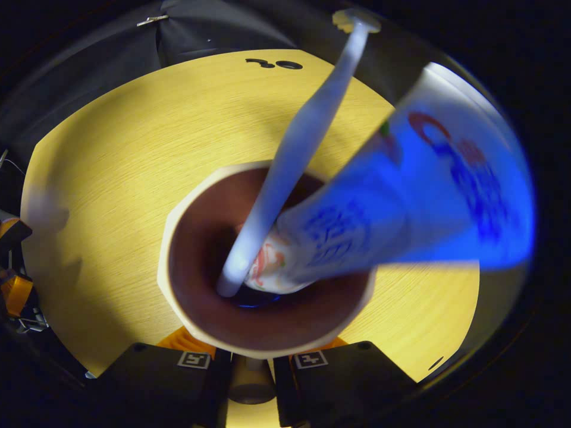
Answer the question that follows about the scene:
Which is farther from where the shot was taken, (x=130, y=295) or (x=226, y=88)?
(x=226, y=88)

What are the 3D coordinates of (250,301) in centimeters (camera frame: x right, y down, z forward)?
(-2.4, 7.5, 13.0)

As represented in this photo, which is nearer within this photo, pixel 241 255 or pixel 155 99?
pixel 241 255

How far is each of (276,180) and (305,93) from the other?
26.5cm

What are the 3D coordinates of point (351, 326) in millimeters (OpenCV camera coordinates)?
(72, 123, 152)

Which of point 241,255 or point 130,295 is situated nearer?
point 241,255

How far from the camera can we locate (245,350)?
58 mm

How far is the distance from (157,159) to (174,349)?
21.1 centimetres

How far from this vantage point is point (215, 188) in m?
0.08

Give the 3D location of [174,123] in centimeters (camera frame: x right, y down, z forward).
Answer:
(-13.8, -13.8, 19.3)

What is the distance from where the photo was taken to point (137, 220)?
149 millimetres

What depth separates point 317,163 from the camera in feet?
0.66

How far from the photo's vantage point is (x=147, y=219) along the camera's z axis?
15.2 cm

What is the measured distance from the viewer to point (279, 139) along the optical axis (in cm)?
20.5

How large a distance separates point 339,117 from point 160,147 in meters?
0.24

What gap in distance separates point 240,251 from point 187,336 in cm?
6.4

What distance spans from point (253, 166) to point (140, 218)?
5.79 inches

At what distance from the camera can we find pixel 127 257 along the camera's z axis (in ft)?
0.45

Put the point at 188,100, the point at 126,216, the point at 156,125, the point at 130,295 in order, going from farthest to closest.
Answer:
the point at 188,100, the point at 156,125, the point at 126,216, the point at 130,295

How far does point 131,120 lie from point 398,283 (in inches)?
16.99

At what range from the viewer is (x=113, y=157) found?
6.44 inches

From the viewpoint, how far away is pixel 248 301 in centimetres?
12.9

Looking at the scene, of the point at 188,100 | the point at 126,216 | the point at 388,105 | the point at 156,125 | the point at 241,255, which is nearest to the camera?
the point at 241,255
